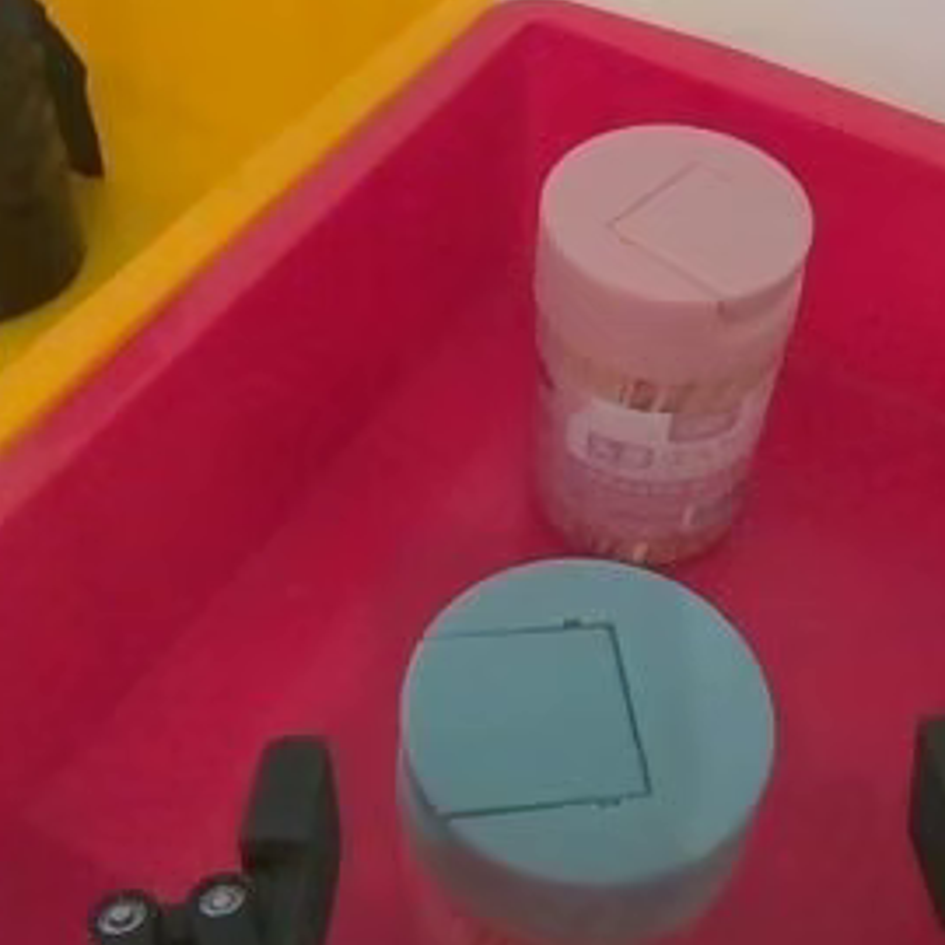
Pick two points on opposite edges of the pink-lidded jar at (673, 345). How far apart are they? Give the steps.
Real size ≈ 4.7 cm
Opposite edges: (536, 316), (782, 369)
Apparent size = √((782 - 536)² + (369 - 316)²) = 252 px
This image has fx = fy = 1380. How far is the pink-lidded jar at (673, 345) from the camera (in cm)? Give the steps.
Distance = focal length × real size / apparent size = 1380 × 4.7 / 252 = 25.7 cm
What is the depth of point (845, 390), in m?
0.331
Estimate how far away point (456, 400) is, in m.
0.322
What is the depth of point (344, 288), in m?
0.278
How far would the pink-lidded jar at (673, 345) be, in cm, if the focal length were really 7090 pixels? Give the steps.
Distance = focal length × real size / apparent size = 7090 × 4.7 / 252 = 132.2 cm
